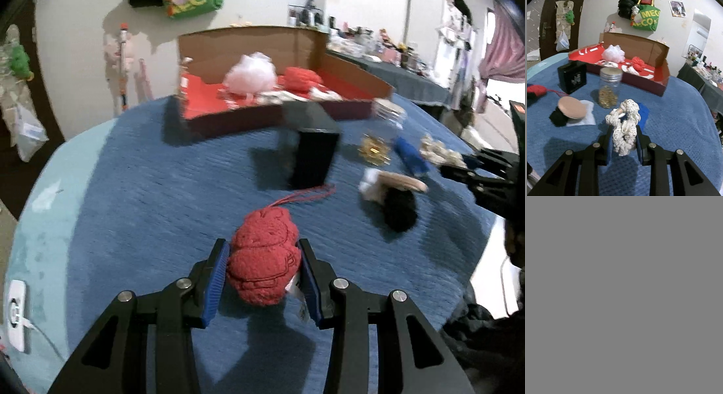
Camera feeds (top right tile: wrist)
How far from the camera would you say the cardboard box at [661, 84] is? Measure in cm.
23.1
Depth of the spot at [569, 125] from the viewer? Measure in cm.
14.2
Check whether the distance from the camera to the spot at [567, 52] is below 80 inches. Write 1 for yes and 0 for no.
1
